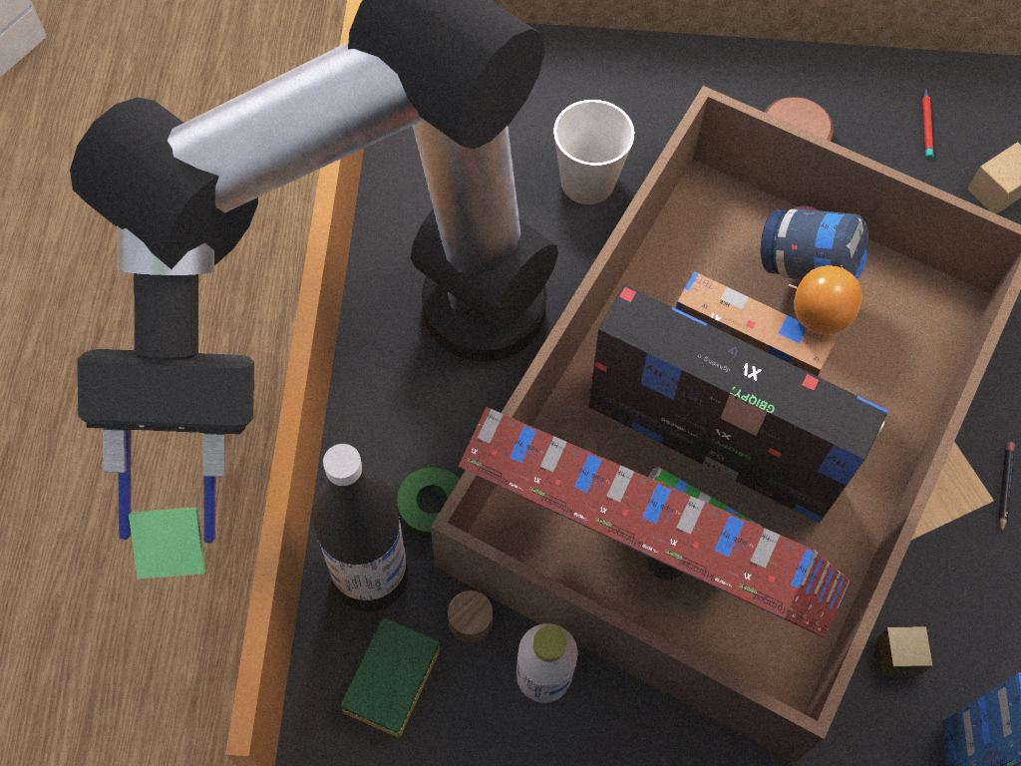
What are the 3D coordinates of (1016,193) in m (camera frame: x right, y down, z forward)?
(0.590, -0.220, 1.502)

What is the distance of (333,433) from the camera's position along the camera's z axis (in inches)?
54.29

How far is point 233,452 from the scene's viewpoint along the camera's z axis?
90.52 inches

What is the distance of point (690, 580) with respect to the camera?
131.1 centimetres

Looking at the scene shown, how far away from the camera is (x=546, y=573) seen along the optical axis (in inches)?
51.65

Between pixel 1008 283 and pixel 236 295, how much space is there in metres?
1.51

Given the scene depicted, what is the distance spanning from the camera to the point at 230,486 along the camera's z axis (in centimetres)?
227.1

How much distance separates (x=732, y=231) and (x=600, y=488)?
1.809 feet

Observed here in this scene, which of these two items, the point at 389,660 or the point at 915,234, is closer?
the point at 389,660

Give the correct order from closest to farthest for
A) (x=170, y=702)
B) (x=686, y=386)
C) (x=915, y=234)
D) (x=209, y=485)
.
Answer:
(x=209, y=485), (x=686, y=386), (x=915, y=234), (x=170, y=702)

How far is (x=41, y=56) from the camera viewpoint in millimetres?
2684

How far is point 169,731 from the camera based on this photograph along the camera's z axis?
6.830ft

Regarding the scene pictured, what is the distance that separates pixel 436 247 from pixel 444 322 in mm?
113

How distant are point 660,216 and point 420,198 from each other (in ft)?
0.93

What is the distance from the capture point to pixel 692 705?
1.25 metres

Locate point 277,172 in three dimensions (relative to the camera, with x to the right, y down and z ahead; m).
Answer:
(-0.187, -0.170, 1.036)
